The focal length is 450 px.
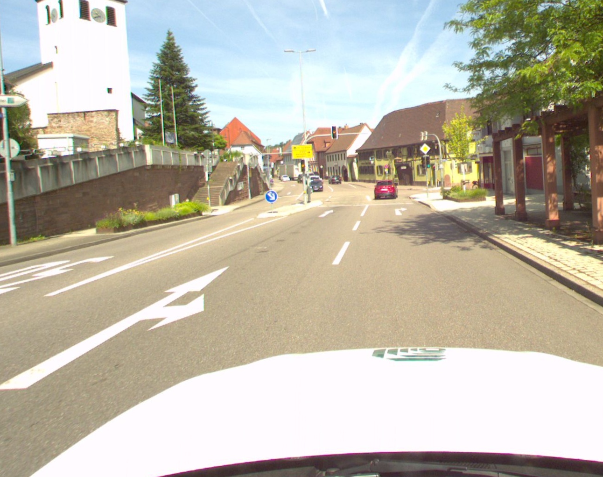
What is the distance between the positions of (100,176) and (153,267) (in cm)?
1640

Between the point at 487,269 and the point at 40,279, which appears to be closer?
the point at 487,269

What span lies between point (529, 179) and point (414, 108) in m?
47.1

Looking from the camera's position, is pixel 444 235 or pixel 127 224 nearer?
pixel 444 235

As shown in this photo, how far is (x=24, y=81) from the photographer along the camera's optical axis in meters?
53.2

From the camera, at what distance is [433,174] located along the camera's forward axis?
61.0 meters

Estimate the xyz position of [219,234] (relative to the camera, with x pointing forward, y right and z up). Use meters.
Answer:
(15.12, -2.35, 0.18)

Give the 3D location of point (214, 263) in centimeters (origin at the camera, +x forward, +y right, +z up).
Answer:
(946, -154, -43)

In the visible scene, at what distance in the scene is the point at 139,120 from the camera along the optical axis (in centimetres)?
6374

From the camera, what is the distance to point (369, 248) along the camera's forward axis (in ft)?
34.1

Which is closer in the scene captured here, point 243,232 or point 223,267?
point 223,267

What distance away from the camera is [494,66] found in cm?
831

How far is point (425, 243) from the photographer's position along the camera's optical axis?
34.8ft

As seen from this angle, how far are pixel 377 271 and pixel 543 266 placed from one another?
274 centimetres

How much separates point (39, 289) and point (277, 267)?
3.55 metres

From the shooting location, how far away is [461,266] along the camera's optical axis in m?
7.59

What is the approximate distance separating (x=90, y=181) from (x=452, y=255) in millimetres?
19433

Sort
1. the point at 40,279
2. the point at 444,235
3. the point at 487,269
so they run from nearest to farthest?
the point at 487,269 → the point at 40,279 → the point at 444,235

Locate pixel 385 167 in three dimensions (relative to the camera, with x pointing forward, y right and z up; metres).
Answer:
(62.09, 11.97, 9.64)

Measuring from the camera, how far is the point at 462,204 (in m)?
22.7

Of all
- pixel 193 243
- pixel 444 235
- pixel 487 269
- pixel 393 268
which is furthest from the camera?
pixel 193 243

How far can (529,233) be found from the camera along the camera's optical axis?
395 inches

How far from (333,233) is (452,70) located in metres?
5.96
